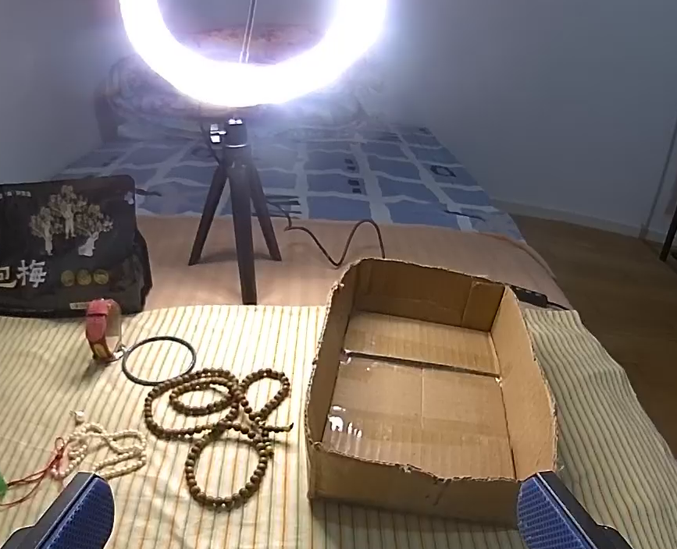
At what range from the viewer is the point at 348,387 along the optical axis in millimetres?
403

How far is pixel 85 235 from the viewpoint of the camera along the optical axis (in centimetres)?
44.7

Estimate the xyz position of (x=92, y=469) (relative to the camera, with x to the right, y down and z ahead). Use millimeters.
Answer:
(-181, 139, 299)

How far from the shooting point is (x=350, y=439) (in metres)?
0.346

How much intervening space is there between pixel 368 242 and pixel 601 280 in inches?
45.66

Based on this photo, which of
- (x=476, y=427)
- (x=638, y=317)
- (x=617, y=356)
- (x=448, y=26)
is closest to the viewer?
(x=476, y=427)

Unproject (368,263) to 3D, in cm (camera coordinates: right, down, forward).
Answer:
(3.0, -1.2, 48.9)

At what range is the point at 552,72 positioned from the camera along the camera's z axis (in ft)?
5.358

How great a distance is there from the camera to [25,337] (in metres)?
0.421

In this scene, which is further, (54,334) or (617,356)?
(617,356)

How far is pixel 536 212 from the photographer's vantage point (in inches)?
75.59

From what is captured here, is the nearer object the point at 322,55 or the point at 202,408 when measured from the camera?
the point at 202,408

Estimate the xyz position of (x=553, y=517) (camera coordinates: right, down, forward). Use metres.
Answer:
(0.045, 0.048, 0.083)

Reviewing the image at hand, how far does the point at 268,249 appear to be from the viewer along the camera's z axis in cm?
64.0

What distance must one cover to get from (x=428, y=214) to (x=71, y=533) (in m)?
0.823

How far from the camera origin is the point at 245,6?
0.422m

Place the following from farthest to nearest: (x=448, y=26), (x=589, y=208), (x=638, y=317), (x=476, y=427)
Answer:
(x=589, y=208) > (x=448, y=26) > (x=638, y=317) > (x=476, y=427)

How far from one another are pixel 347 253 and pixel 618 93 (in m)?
1.681

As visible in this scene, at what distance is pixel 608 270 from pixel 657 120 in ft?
2.571

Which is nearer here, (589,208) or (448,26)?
(448,26)

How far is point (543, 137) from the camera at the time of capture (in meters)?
1.763

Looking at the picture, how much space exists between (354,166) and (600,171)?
1316 mm

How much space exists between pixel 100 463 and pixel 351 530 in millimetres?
190
